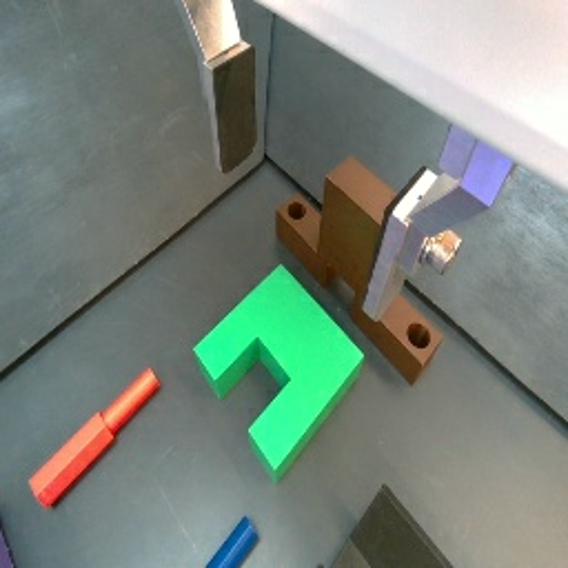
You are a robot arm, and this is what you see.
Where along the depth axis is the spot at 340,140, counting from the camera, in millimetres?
Somewhere near 385 millimetres.
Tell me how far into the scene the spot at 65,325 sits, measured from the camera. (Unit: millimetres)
Somewhere near 332 millimetres.
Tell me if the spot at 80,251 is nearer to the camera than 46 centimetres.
yes
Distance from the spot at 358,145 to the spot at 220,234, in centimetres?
They're about 16.6 centimetres apart.
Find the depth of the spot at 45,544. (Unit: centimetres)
That's 24.7 centimetres.
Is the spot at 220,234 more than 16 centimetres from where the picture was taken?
yes
